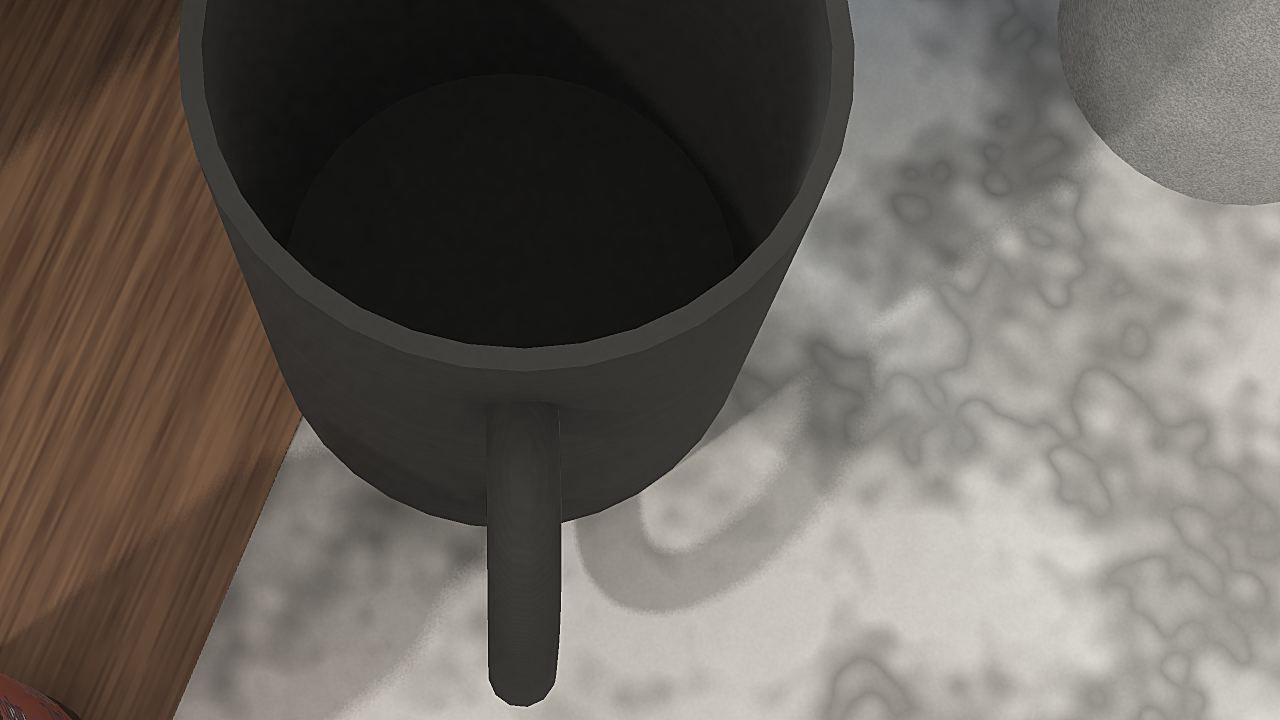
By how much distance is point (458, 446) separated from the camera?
0.29m

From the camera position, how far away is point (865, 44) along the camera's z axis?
15.17 inches

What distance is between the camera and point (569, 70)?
1.210ft

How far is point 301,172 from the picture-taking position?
1.161 feet

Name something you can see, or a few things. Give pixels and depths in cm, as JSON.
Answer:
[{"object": "mug", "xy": [515, 240], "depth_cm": 36.5}]

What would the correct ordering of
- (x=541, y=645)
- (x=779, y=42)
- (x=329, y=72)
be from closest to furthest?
(x=541, y=645) < (x=779, y=42) < (x=329, y=72)

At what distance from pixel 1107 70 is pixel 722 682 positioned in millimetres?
132

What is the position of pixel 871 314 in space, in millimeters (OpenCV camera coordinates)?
(43, -8, 371)

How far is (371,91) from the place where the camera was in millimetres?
358

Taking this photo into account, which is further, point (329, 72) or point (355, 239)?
point (355, 239)

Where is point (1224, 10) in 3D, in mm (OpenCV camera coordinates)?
(95, -57, 324)

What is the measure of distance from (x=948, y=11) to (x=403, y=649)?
0.16m

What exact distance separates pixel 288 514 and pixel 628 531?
0.06m

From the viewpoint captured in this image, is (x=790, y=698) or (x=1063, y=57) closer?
(x=790, y=698)

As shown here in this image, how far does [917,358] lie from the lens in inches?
14.55

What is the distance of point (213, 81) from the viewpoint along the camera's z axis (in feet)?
0.88

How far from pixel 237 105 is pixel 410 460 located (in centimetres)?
6.2

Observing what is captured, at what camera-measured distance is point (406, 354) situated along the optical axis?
0.25 metres
